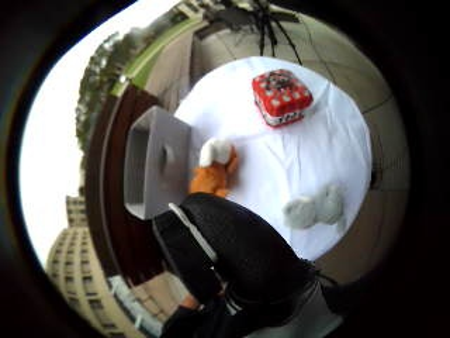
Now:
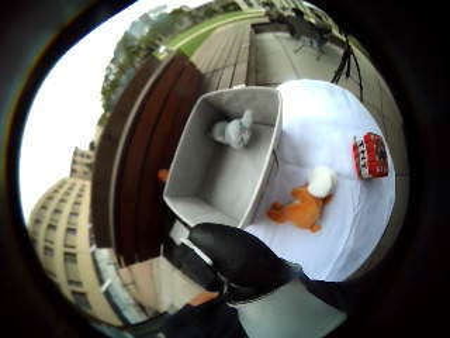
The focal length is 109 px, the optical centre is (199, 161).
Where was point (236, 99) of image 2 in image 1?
[146, 120]
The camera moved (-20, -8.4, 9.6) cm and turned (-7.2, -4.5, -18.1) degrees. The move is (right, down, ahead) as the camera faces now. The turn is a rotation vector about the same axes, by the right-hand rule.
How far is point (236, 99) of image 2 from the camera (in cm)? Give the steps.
Match in image 1: (146, 120)
Lens distortion: too large to triangulate
Depth by eye ~ 25.0 cm
